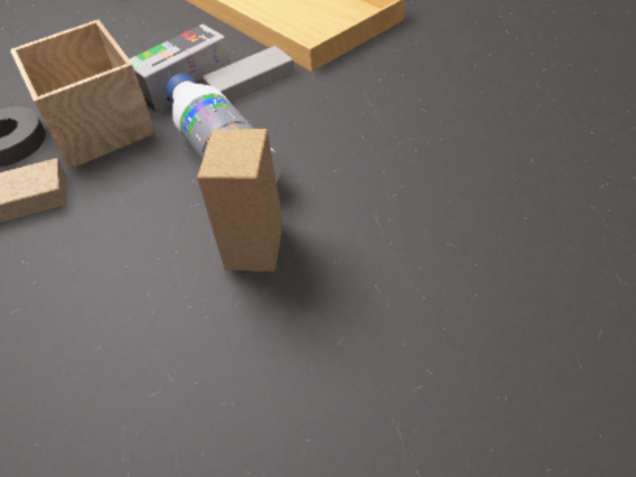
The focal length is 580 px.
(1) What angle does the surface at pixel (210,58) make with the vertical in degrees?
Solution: 0
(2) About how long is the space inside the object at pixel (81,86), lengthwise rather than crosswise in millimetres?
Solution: 96
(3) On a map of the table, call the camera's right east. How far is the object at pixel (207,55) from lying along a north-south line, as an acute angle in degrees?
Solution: 52
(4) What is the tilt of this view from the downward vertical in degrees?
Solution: 41
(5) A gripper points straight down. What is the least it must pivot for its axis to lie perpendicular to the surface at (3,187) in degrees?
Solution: 0
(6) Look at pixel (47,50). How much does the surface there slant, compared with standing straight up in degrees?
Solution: 0
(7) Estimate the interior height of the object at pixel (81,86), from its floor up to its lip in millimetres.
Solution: 75
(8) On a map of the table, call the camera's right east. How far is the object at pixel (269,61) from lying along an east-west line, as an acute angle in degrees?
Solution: 35
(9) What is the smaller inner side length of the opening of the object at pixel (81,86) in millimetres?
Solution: 80
